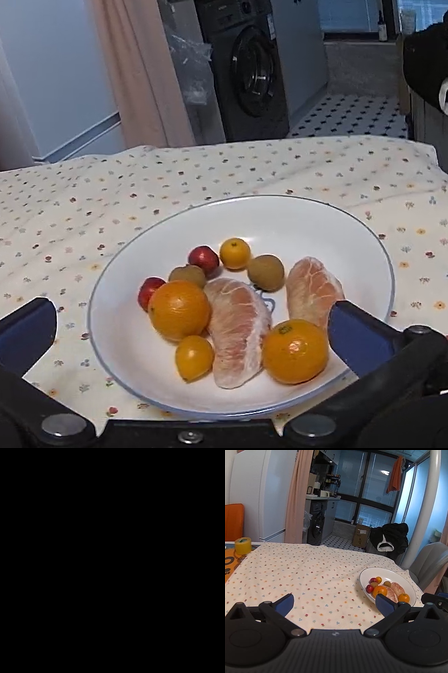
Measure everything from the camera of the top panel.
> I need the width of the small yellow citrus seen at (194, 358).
2.4 cm
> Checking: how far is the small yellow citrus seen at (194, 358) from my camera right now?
24.5 cm
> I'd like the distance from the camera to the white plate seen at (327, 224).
31.4 cm
